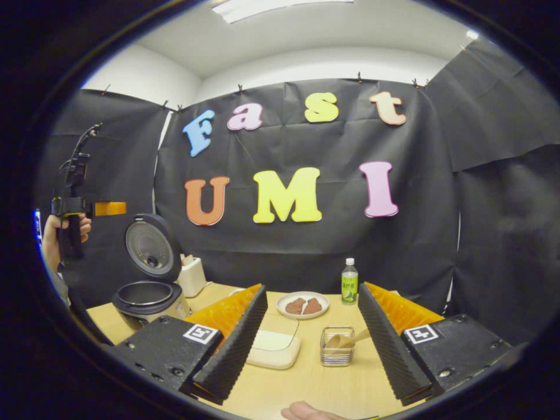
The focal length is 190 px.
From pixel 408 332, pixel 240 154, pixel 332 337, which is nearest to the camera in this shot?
pixel 408 332

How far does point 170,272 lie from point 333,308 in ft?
1.969

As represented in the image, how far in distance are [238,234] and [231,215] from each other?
124 millimetres

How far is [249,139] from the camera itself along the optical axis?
1.017m

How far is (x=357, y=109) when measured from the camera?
34.38 inches

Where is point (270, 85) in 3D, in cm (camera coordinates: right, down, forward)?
(-11.5, -98.3, 102.9)

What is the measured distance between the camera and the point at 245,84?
1228 millimetres

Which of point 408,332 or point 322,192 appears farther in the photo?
point 322,192

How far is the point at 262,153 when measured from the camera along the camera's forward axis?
99.7cm

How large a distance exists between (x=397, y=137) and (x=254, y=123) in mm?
830

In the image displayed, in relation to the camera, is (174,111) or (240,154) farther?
(174,111)

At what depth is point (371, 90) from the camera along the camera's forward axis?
856 mm

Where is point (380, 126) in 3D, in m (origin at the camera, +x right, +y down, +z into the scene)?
(0.532, -0.533, 0.822)

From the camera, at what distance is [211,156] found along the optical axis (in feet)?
3.487

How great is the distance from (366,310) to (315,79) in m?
1.528

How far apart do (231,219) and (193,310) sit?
1.877 feet

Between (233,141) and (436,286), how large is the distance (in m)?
1.521

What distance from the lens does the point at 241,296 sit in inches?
4.97

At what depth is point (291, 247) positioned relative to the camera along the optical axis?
2.956 ft

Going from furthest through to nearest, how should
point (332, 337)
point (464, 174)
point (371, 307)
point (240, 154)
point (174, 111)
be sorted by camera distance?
point (174, 111), point (240, 154), point (464, 174), point (332, 337), point (371, 307)

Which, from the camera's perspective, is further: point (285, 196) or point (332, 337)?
point (285, 196)

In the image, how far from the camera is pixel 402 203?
0.767 m

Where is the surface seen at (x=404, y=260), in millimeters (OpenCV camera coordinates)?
(614, 291, 747)
